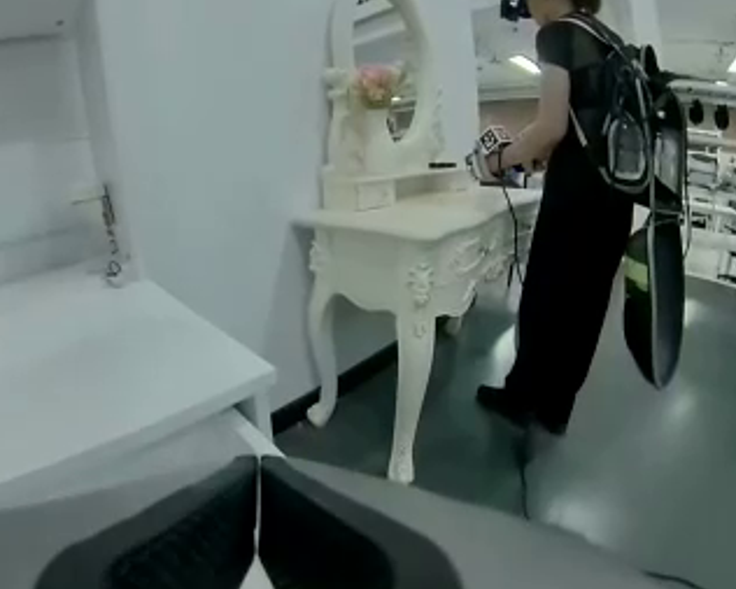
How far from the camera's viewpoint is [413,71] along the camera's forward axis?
4.457 ft

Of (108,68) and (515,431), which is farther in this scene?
(515,431)

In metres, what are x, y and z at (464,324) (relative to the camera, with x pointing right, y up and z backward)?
(0.586, -0.181, -2.196)

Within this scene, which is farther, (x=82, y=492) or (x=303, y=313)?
(x=303, y=313)

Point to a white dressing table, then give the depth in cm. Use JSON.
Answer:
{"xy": [404, 273], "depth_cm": 86.9}

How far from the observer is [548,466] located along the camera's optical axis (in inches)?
46.72

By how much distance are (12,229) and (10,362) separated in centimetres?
43.2

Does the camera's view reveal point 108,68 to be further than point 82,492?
Yes

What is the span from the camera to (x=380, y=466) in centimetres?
118.9

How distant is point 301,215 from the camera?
105.2 centimetres

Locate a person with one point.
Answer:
[581,180]

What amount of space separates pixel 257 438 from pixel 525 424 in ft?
4.487

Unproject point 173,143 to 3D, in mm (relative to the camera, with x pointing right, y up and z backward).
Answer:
(-432, 359, -685)

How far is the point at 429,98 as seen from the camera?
4.596 feet

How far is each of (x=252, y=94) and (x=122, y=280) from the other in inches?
25.03

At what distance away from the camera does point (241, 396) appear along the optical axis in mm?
274

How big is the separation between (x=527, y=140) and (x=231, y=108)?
0.830 meters

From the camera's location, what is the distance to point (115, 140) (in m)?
0.418

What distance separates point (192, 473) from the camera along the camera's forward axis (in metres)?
0.320
